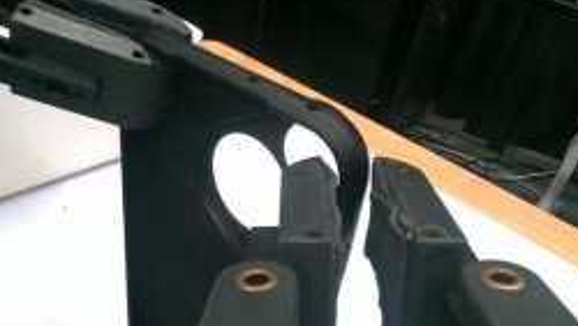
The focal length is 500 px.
Input: i need the depth for the spot at pixel (151, 324)
Roughly is fine.
Output: About 7 in
Input: Between the spot at pixel (102, 75) and the spot at pixel (412, 179), which is at greater depth?
Output: The spot at pixel (102, 75)
Input: Where along the depth axis is the spot at pixel (241, 158), counting from the camera? Roughly is fine.
Output: About 17 in
Input: I'd like the distance from the camera to the spot at pixel (183, 232). Roughly is fine.
Output: About 6 in
Input: How much is the distance from the spot at pixel (183, 232) to the spot at pixel (412, 179)? Roughly is fine.
Output: About 3 in
